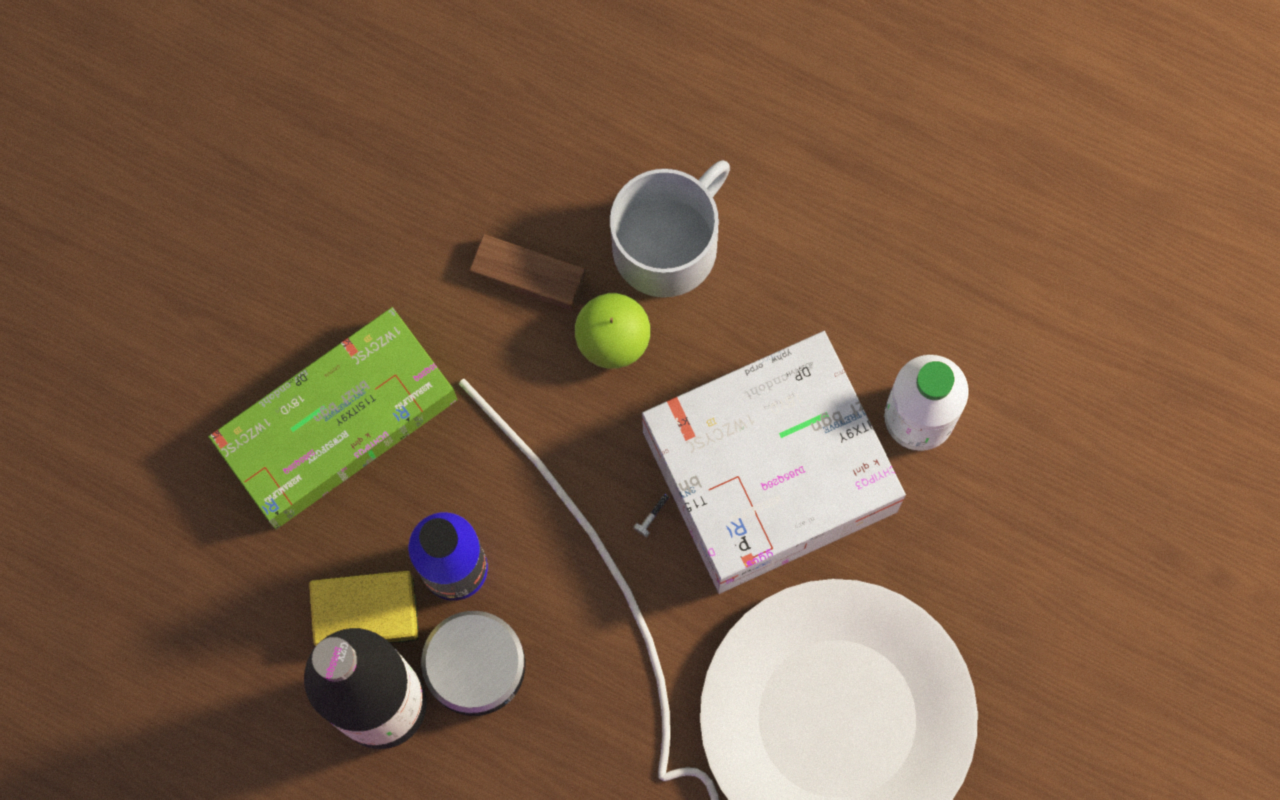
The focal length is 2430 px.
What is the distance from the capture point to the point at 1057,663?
204.3 cm

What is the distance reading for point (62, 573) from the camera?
2072 millimetres

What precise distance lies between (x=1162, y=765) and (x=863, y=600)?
0.283m

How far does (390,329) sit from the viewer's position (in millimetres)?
2075

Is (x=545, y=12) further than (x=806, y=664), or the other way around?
(x=545, y=12)

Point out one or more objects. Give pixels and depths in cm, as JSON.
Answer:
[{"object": "bolt", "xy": [650, 517], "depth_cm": 206.6}, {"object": "can", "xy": [473, 663], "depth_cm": 201.4}]

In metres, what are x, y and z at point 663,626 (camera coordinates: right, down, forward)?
(0.020, 0.191, 2.055)

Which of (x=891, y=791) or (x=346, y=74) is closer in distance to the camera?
(x=891, y=791)

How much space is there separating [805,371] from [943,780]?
35.6cm

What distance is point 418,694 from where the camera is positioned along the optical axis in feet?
6.483

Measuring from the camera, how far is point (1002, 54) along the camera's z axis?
7.117 feet

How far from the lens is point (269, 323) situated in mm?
2120

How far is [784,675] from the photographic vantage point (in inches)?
80.30

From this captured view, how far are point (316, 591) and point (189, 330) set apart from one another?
0.267 m

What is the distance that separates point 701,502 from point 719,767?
0.220 meters

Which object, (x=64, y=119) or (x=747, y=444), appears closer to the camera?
(x=747, y=444)

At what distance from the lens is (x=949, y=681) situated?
2.024 meters

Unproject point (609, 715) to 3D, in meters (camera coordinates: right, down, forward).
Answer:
(-0.026, 0.265, 2.038)
